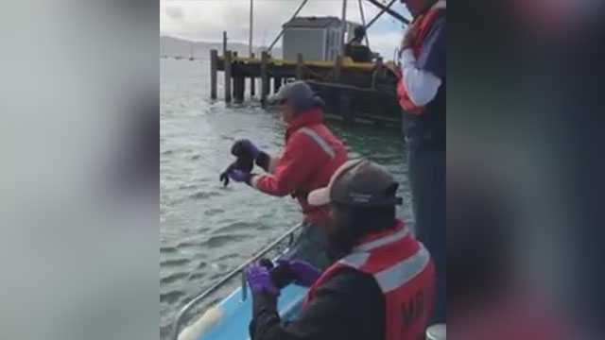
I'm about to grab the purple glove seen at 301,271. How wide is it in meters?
0.1 m

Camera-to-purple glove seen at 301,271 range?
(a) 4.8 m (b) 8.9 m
a

